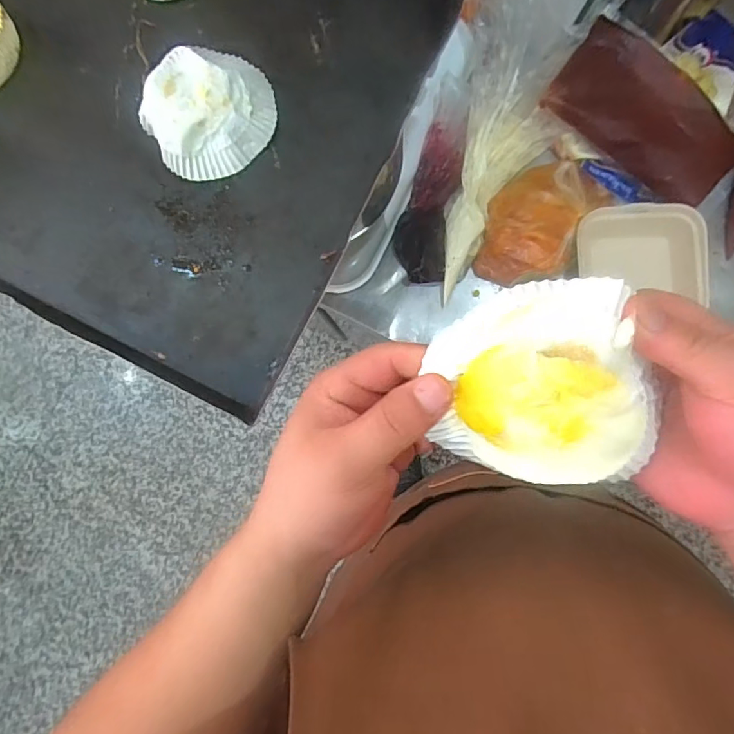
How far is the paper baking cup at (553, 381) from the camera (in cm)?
24.0
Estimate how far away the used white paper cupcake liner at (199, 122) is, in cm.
41.8
